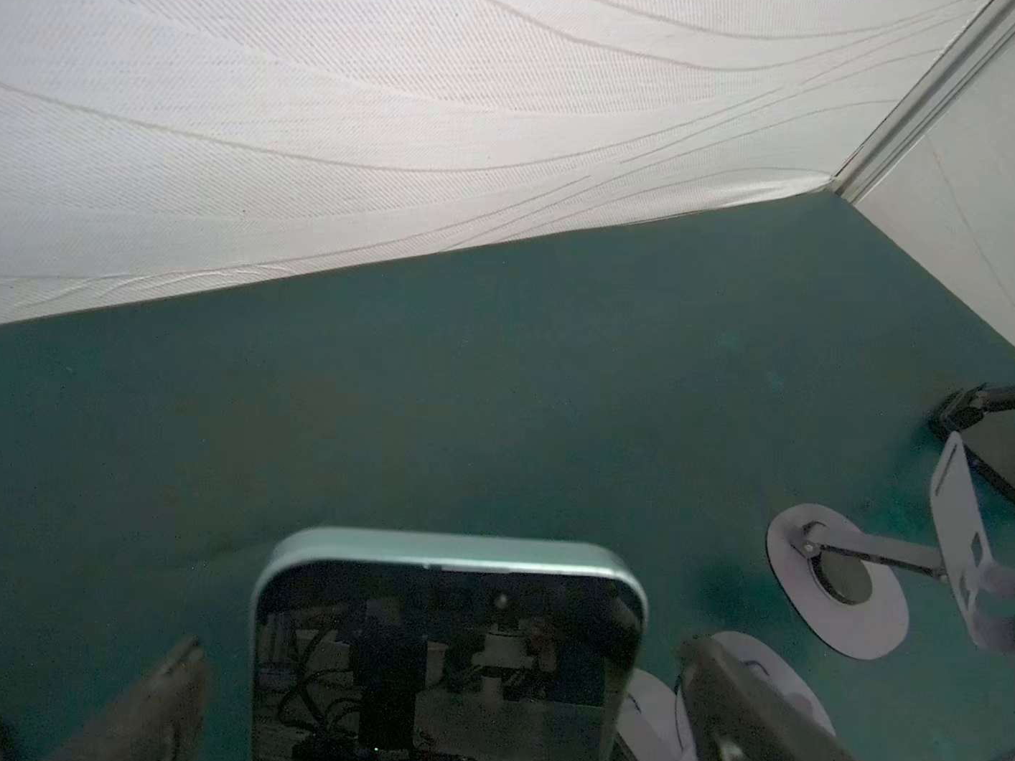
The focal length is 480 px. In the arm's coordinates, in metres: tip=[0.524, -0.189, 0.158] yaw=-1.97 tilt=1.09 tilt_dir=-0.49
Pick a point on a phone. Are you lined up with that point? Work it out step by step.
Phone: at (437, 724)
Spot straight below the gripper: (436, 673)
Error right in the picture: about 0.001 m
Error up in the picture: about -0.007 m
Picture right, in the arm's axes = (cos(yaw), sin(yaw)) = (cos(-1.97), sin(-1.97)) = (-0.389, -0.921)
Picture up, in the arm's axes = (-sin(yaw), cos(yaw)) = (0.921, -0.389)
Move = error right * picture right + error up * picture up = 0.001 * (-0.389, -0.921) + (-0.007) * (0.921, -0.389) = (-0.007, 0.002) m
Goal = tip + move = (0.524, -0.189) + (-0.007, 0.002) = (0.517, -0.187) m
Distance to move = sqrt((-0.007)^2 + 0.002^2) = 0.007 m
Lined up (within 0.02 m)? 0.007 < 0.02, so yes
